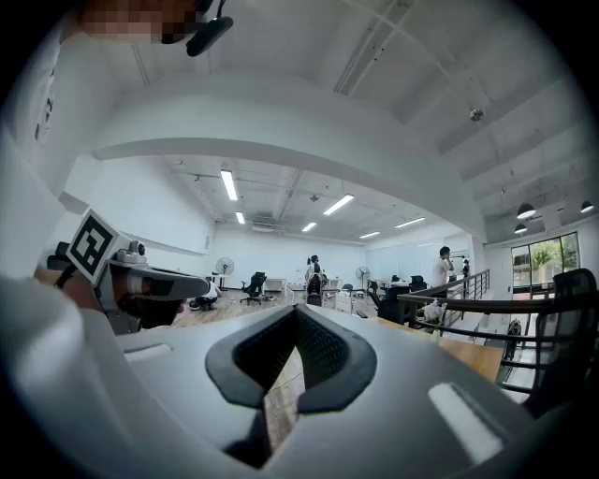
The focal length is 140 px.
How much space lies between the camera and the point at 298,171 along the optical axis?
311.2 centimetres

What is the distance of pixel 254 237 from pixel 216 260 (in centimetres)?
195.8

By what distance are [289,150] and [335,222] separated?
5501mm

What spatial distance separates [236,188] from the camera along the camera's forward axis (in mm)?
3868

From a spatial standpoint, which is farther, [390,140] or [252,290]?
[252,290]

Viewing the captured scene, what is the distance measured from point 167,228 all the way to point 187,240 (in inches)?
43.74

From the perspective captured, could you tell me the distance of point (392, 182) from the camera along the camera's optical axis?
1298mm

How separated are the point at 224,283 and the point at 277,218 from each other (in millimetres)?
3706

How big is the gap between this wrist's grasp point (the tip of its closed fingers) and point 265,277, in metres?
4.409

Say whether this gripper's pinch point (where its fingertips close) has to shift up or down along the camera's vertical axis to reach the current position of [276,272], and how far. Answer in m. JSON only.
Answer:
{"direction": "down", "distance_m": 1.495}

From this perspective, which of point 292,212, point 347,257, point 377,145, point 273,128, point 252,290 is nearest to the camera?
point 273,128

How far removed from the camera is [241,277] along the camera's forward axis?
5717 mm

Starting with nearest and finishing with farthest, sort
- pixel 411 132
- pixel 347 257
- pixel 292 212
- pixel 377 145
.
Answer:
pixel 377 145
pixel 411 132
pixel 292 212
pixel 347 257

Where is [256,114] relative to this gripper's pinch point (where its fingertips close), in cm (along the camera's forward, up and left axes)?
(86.4, 111.8, 35.8)

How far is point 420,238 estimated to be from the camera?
4.748 meters

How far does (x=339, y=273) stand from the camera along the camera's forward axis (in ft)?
21.475

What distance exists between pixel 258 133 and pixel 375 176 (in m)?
1.137

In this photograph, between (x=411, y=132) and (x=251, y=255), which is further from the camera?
(x=251, y=255)

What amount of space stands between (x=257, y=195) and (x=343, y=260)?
15.958 feet

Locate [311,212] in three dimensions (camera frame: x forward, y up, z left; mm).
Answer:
(5769, 1013, -501)

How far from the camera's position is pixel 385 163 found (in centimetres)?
131.5

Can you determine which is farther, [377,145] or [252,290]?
[252,290]

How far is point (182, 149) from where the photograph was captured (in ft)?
2.869

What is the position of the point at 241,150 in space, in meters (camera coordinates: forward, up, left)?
(0.993, 0.707, 0.470)

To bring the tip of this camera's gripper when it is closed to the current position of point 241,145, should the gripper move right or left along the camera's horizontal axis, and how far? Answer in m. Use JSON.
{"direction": "left", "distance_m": 0.445}

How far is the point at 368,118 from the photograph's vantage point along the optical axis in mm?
1432

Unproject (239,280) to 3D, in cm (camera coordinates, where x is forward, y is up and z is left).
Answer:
(568.9, -185.4, 258.3)
